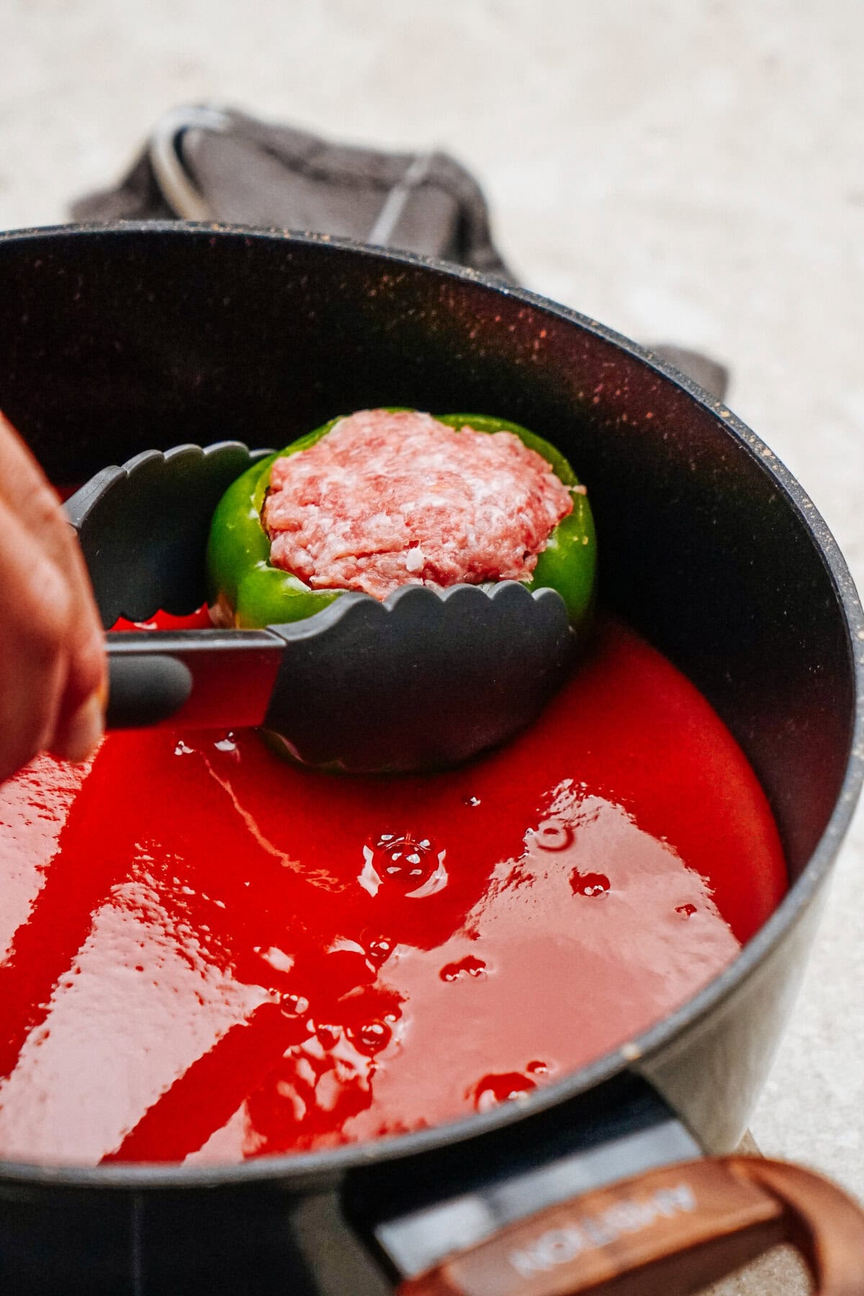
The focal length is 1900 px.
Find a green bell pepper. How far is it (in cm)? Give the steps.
Pixel: (297, 600)
Edges: (207, 557), (592, 526)
Apparent size = √((592 − 207)² + (557 − 526)²) = 386 px
True size ≈ 8.7 cm
Distance = focal length × true size ÷ apparent size = 1900 × 8.7 ÷ 386 = 42.8 cm
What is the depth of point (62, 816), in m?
0.411
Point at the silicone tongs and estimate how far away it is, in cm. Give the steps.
Pixel: (315, 662)
Edges: (86, 557), (536, 713)
Apparent size = √((536 − 86)² + (713 − 557)²) = 476 px
True size ≈ 10.3 cm
Distance = focal length × true size ÷ apparent size = 1900 × 10.3 ÷ 476 = 41.1 cm
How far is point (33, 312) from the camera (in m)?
0.457
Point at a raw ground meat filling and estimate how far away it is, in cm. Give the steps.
Pixel: (410, 505)
Edges: (264, 511), (570, 500)
Apparent size = √((570 − 264)² + (511 − 500)²) = 306 px
True size ≈ 6.8 cm
Distance = focal length × true size ÷ apparent size = 1900 × 6.8 ÷ 306 = 42.2 cm
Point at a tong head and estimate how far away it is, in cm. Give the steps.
Pixel: (417, 674)
Edges: (267, 713), (575, 638)
Apparent size = √((575 − 267)² + (713 − 638)²) = 317 px
True size ≈ 6.8 cm
Distance = focal length × true size ÷ apparent size = 1900 × 6.8 ÷ 317 = 40.8 cm
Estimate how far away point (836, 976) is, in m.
0.464
